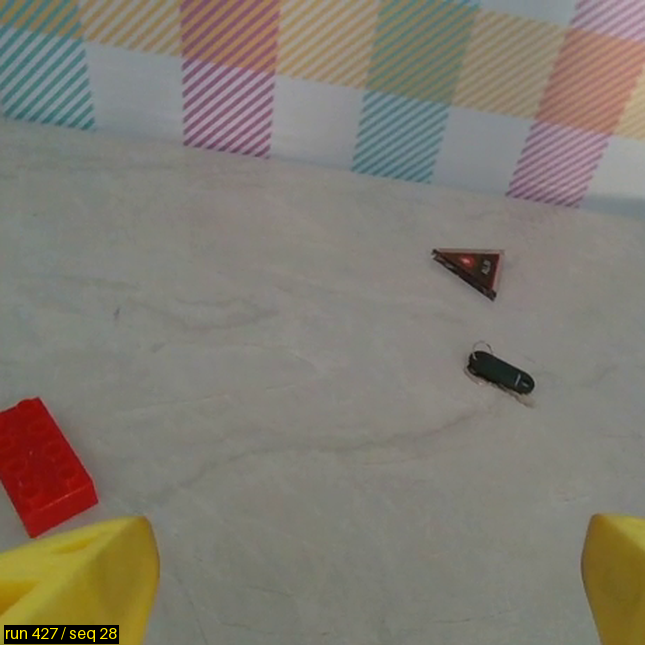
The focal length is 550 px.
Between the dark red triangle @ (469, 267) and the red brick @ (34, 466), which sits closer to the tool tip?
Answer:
Nearer: the red brick
